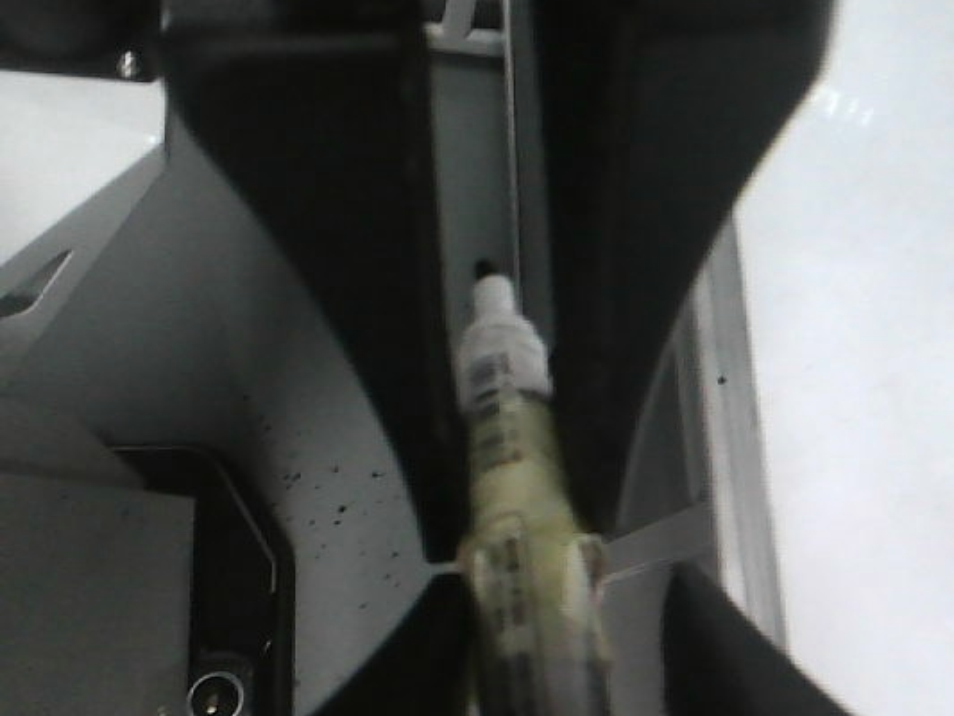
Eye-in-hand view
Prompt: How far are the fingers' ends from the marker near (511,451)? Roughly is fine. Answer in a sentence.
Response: Distance from the claw tips to the marker near (511,451) is estimated at 0.03 m.

